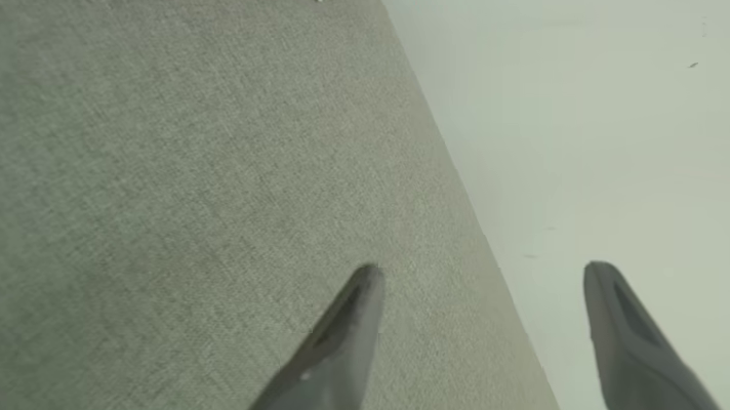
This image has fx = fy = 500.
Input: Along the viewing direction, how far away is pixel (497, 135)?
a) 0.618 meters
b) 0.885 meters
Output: a
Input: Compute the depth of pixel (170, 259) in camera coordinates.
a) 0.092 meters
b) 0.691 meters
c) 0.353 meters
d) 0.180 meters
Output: d
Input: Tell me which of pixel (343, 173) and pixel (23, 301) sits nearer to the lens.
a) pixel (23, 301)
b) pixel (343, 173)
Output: a
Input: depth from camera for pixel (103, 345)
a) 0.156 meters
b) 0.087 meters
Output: a
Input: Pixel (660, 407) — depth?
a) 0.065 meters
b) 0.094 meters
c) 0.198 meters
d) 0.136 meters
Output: a
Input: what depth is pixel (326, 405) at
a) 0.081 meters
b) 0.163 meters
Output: a
